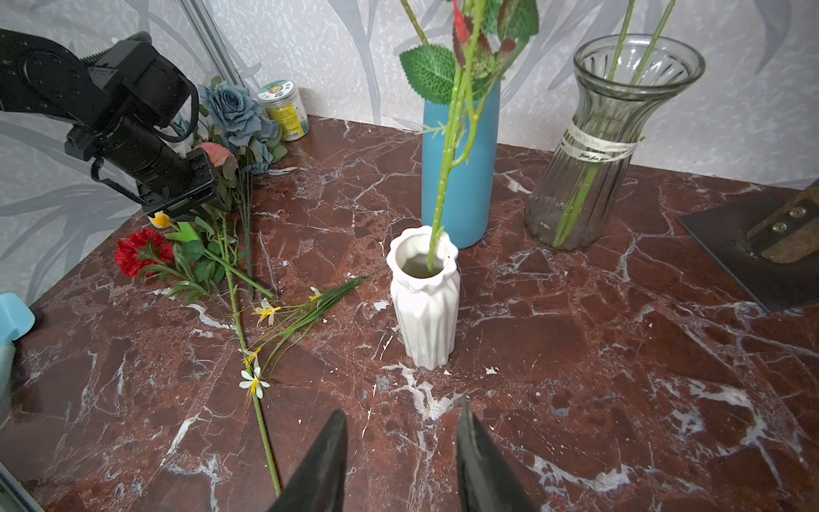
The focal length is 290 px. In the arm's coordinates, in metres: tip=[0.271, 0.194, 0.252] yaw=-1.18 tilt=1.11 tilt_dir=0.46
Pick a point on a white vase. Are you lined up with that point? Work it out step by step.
White vase: pixel (425, 302)
Going straight down, the gripper lands at: (433, 468)
Offset right in the image ≈ 0.006 m (measured in the arm's xy plane; from this camera angle, the point appears left of the landing spot)
Offset up in the image ≈ 0.090 m
Image right, in the arm's axes = (cos(yaw), sin(yaw)) = (cos(-1.18), sin(-1.18)) = (0.381, -0.925)
Image up, in the arm's axes = (-sin(yaw), cos(yaw)) = (0.925, 0.381)
Move = offset right × image right + offset up × image up = 0.006 × (0.381, -0.925) + 0.090 × (0.925, 0.381) = (0.086, 0.029) m
Target = tip + move = (0.271, 0.194) + (0.086, 0.029) = (0.357, 0.223) m
Length of the move = √(0.086² + 0.029²) = 0.091 m
Lined up (within 0.02 m)? 0.091 ≥ 0.02, so no
